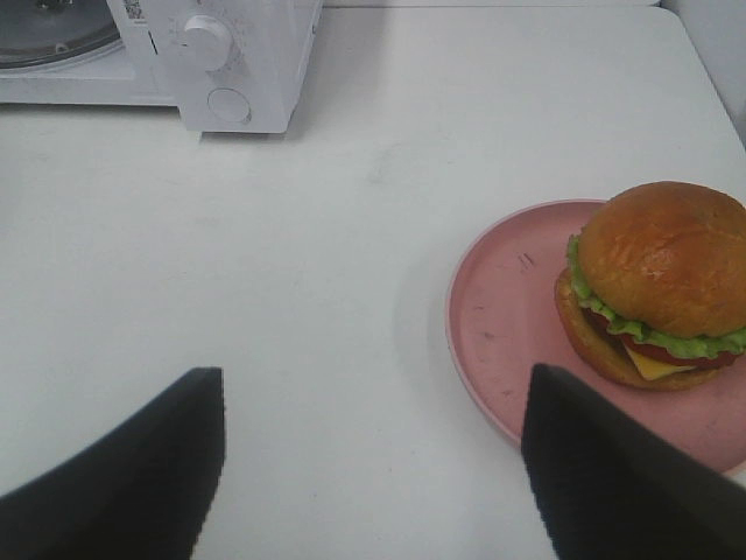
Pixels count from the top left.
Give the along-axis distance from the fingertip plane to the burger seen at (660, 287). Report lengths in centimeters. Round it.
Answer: 16cm in the pointing direction.
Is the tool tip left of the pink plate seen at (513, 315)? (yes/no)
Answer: Yes.
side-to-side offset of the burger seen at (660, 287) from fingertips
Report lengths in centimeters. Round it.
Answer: 14cm to the right or so.
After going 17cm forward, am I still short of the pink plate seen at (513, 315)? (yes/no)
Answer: Yes.
